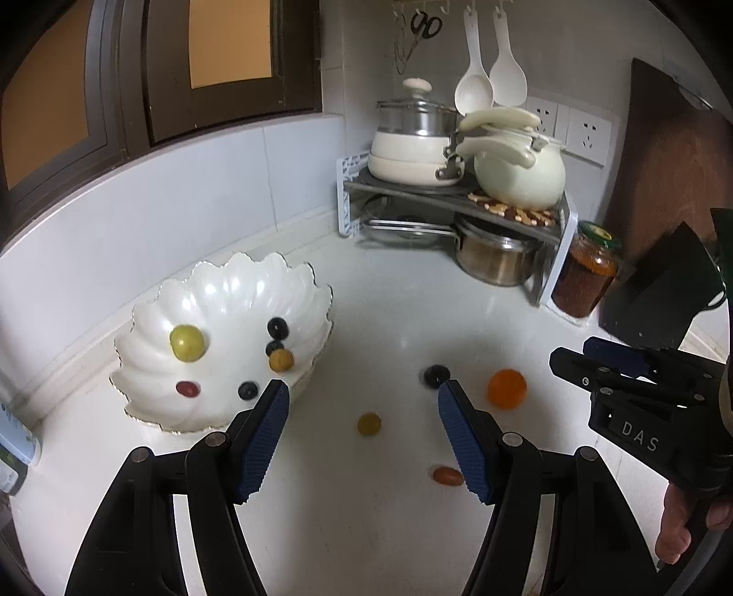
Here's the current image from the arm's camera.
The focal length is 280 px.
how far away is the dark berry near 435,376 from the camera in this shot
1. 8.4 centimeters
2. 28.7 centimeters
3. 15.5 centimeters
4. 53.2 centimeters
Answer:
2.
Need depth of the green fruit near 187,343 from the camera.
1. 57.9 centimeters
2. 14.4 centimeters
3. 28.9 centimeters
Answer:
3.
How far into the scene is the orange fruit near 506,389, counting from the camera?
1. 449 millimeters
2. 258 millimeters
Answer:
2.
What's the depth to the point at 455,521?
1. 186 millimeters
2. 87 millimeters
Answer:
1.
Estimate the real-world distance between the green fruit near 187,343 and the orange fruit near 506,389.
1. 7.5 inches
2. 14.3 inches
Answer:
2.
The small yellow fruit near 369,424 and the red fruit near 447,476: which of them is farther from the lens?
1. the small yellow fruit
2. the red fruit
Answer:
1.
